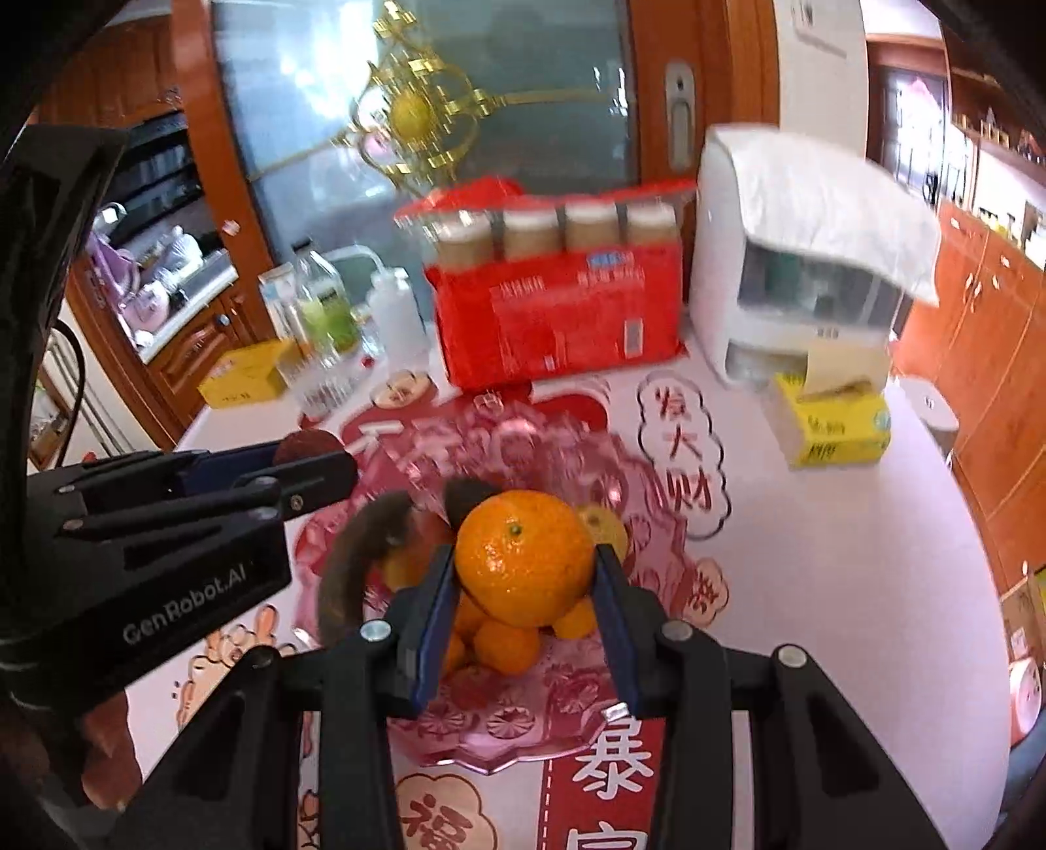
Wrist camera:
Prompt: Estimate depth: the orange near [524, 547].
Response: 10.1 cm

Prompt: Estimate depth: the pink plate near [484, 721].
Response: 19.6 cm

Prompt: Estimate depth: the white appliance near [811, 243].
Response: 25.0 cm

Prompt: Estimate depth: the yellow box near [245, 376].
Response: 49.7 cm

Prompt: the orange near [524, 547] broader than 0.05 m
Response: no

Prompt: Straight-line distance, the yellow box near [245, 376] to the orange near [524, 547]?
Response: 59.9 cm

